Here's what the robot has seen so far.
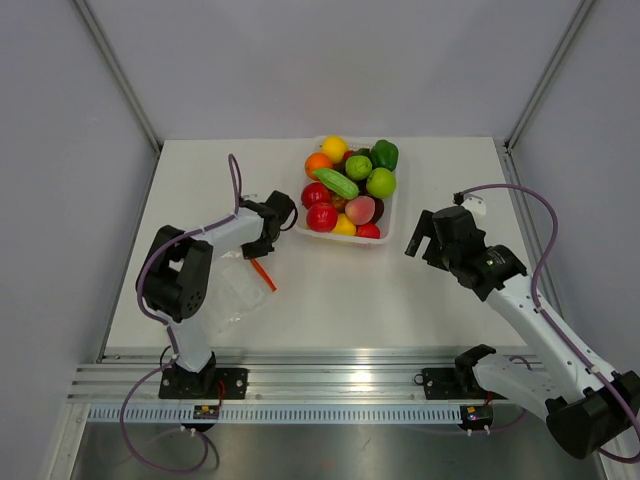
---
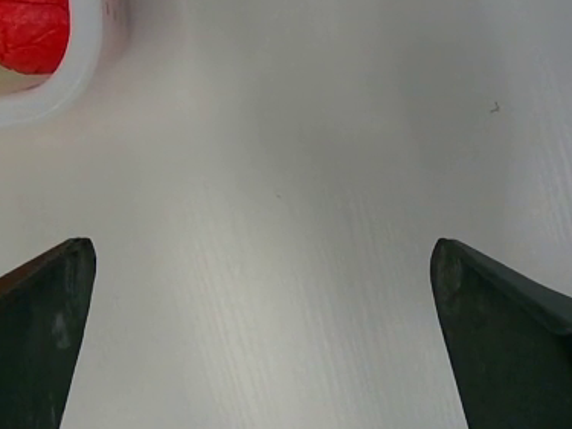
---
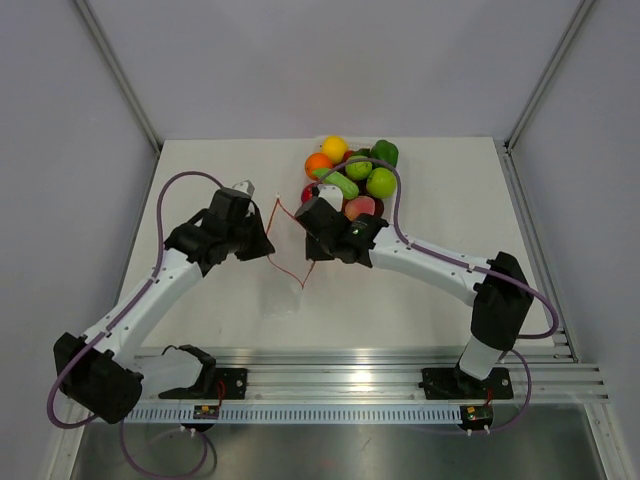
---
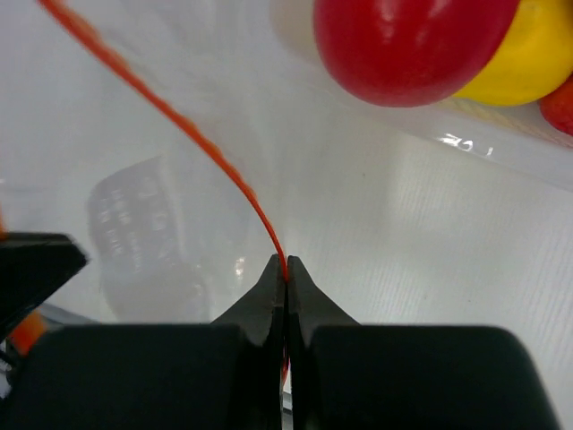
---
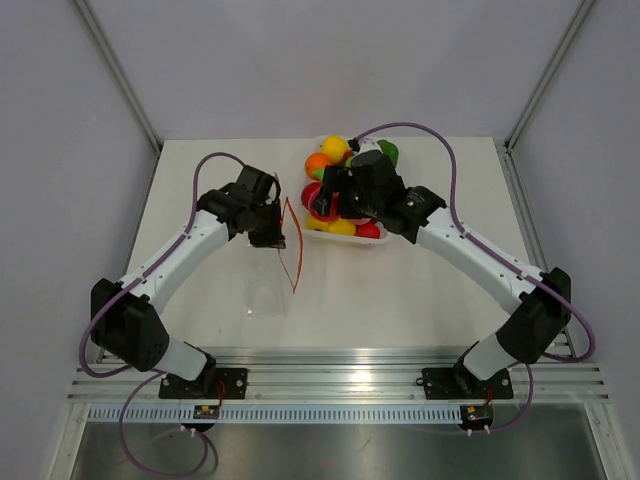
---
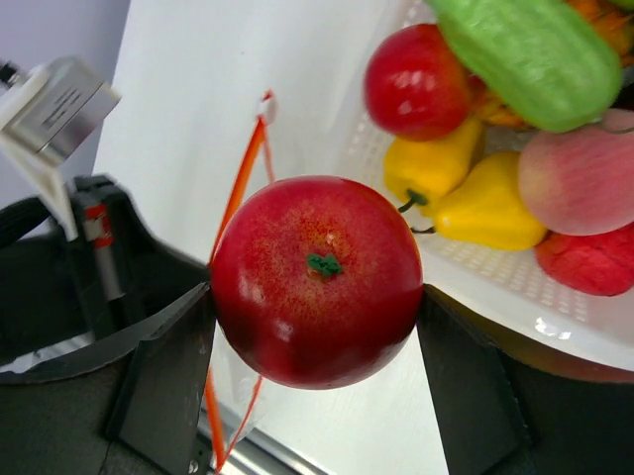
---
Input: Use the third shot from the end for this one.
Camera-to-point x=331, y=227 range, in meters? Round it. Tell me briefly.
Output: 0.29 m or so.
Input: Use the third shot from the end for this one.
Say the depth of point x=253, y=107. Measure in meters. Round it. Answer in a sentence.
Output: The depth is 0.29 m.
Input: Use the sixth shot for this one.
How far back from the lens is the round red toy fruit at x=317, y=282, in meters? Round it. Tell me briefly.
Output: Depth: 0.11 m.
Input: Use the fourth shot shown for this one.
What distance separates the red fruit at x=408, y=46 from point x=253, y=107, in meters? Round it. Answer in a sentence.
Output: I'd say 0.19 m.
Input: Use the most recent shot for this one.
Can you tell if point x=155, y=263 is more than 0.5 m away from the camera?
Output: no
